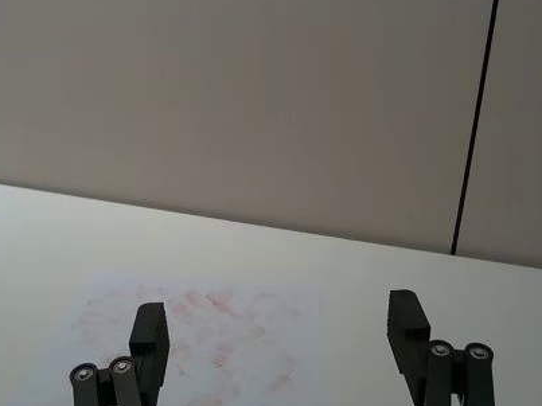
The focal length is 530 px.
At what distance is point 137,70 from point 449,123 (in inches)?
12.82

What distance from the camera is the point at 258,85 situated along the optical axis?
533 mm

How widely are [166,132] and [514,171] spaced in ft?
1.19

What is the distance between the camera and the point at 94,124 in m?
0.59

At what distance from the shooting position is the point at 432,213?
0.55 m

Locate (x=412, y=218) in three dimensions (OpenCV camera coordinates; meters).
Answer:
(0.148, 0.016, 0.556)

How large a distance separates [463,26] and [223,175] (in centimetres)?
28.4

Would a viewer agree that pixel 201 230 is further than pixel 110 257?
Yes

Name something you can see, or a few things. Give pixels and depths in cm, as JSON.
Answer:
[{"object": "paper", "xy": [199, 346], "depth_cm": 39.8}]

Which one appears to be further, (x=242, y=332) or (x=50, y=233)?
(x=50, y=233)

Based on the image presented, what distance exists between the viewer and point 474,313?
448 mm

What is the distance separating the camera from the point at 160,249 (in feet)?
1.71

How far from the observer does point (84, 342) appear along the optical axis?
15.58 inches

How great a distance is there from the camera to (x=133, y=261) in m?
0.50

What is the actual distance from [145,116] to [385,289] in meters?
0.31

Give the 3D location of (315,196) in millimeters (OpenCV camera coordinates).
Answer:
(47, -7, 569)

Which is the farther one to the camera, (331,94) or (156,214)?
(156,214)

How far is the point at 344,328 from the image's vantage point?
1.389 feet
